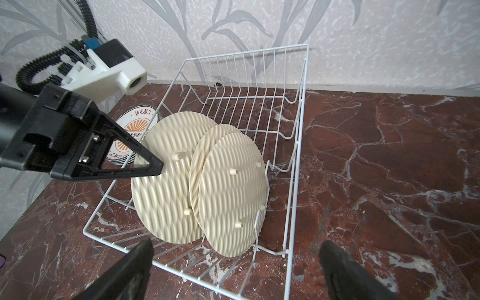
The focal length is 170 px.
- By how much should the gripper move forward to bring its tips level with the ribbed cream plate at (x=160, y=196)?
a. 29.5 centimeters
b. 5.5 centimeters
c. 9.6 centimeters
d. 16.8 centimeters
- c. 9.6 centimeters
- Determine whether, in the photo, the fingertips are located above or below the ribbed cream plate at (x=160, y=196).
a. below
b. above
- a. below
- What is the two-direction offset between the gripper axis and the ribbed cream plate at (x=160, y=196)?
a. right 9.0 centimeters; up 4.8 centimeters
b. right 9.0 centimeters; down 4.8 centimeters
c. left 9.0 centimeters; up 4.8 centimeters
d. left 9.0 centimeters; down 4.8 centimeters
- d. left 9.0 centimeters; down 4.8 centimeters
